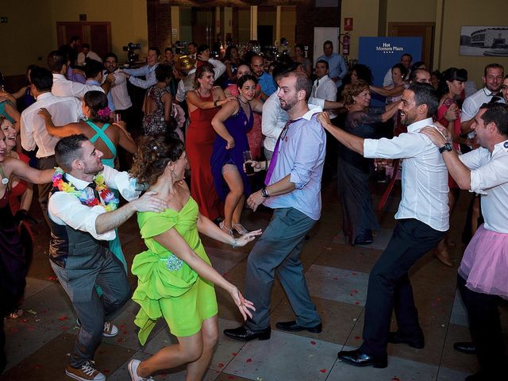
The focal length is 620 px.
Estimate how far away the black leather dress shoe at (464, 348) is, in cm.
403.9
